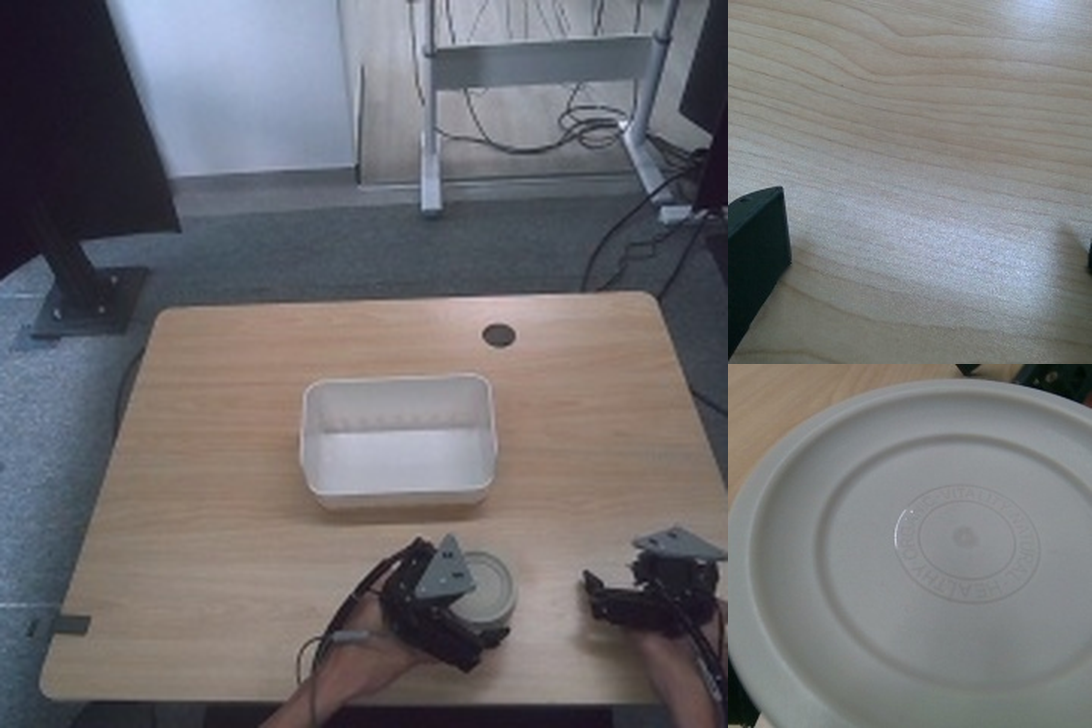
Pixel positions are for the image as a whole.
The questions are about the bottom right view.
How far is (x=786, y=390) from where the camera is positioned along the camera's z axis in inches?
9.74

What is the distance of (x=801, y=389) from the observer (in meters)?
0.25

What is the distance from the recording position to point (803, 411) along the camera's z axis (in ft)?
0.76

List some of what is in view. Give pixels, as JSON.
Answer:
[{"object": "plate", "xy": [974, 552]}]

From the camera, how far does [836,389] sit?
24.9 cm

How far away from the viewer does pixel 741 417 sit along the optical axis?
0.23 meters

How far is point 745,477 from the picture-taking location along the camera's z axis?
194mm

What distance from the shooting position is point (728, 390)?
0.25 metres

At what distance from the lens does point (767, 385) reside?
252mm
